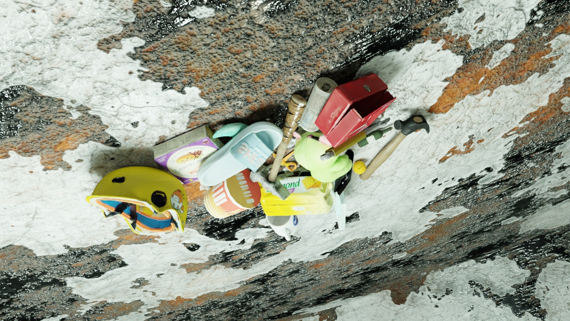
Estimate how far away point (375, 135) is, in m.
1.139
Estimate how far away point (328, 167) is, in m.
1.029
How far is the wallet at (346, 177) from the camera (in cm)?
119.6
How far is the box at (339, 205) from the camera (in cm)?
130.9
